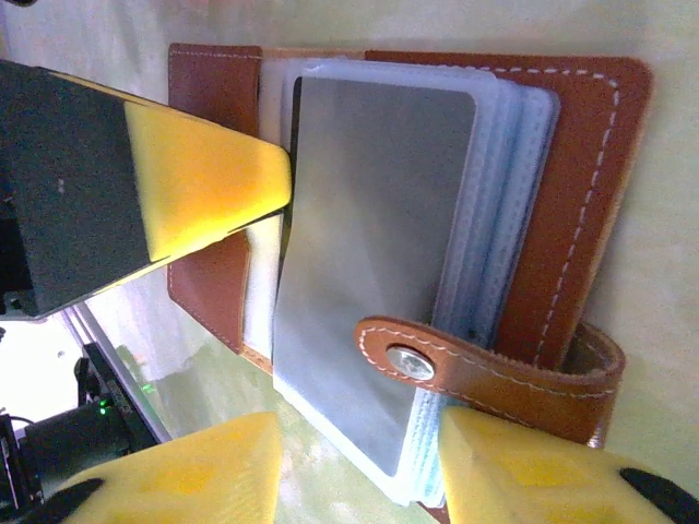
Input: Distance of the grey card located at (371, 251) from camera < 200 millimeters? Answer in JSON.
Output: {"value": true}
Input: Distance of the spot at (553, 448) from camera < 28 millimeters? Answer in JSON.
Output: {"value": false}
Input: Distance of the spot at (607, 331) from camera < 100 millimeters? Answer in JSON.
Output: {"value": true}
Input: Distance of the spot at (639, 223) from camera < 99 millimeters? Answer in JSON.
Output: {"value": true}
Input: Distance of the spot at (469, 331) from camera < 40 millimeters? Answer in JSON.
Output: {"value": false}
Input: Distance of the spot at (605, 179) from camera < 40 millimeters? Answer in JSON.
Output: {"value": false}
